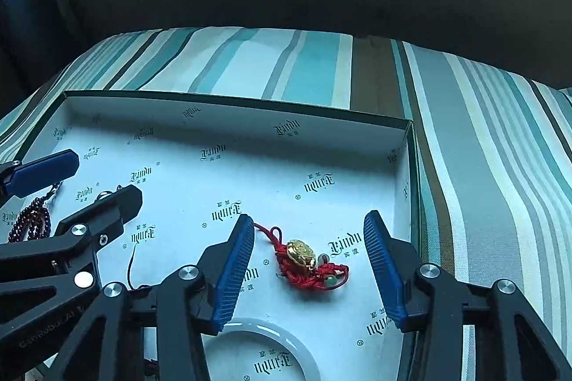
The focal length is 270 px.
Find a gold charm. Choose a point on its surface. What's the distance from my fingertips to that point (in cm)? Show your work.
Where the fingertips would meet: at (312, 226), depth ~ 12.9 cm
Gold charm: at (300, 252), depth ~ 12.4 cm
Ahead = object depth - fingertip depth = 12.4 - 12.9 = -0.5 cm
Right of the fingertips ~ -0.6 cm
Down from the fingertips ~ 1.2 cm
Total distance = sqrt(ahead**2 + right**2 + down**2) = sqrt((-0.5)**2 + (-0.6)**2 + 1.2**2) = 1.4 cm
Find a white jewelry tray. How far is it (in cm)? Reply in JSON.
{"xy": [307, 170], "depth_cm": 17.1}
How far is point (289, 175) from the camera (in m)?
0.17
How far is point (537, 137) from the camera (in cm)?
21.5
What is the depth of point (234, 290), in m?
0.08
